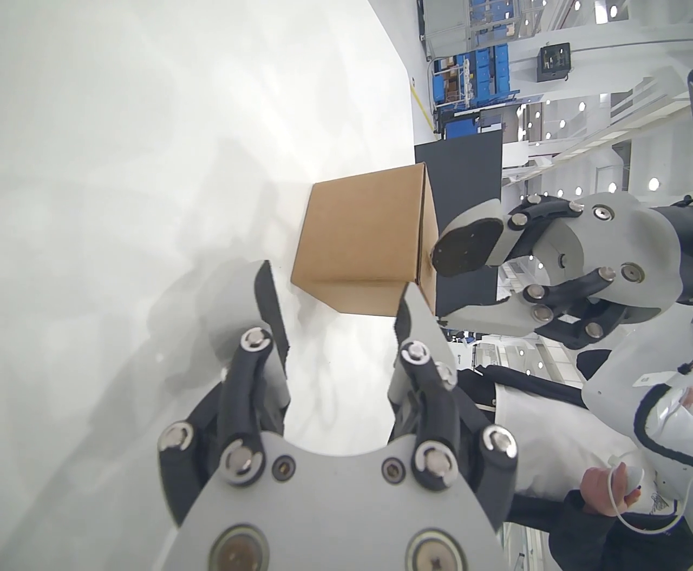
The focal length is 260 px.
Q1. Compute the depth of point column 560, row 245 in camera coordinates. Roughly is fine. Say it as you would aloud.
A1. fifteen centimetres

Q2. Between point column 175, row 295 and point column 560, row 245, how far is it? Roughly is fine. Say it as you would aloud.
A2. twenty-one centimetres

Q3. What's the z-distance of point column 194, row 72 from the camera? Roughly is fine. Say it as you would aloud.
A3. eleven centimetres

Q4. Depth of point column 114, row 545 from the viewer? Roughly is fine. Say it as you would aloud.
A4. eight centimetres

